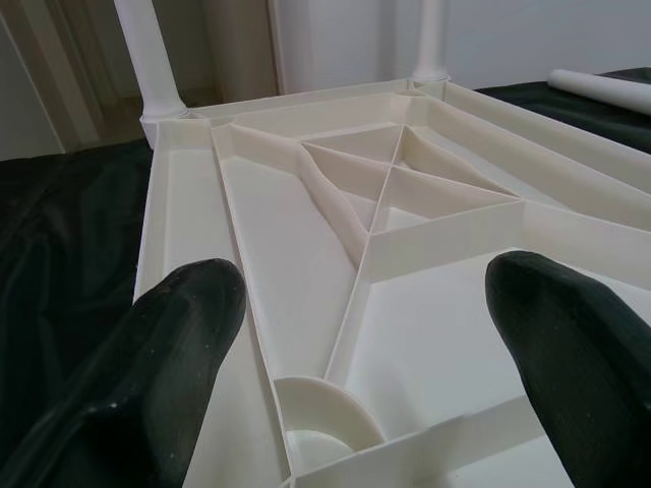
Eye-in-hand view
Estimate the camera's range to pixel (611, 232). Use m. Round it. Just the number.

0.22

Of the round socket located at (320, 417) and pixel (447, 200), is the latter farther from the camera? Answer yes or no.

yes

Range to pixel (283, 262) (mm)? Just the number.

232

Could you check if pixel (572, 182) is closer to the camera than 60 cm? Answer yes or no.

yes

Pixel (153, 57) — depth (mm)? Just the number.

405

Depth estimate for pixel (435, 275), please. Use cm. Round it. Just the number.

22

